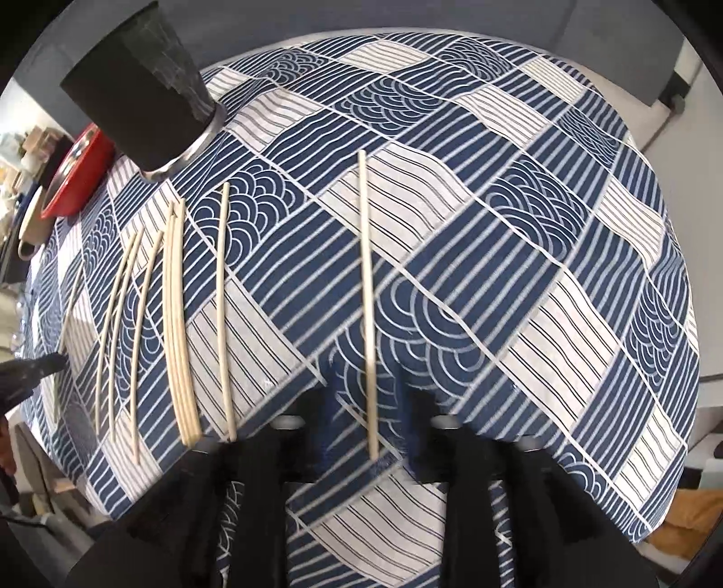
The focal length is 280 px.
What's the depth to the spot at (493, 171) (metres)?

0.165 m

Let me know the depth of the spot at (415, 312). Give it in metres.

0.147 m

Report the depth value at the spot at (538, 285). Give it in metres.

0.143 m

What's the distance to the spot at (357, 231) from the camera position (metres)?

0.163 m

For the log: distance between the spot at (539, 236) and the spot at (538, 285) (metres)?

0.034 m

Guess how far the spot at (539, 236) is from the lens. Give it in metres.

0.150 m

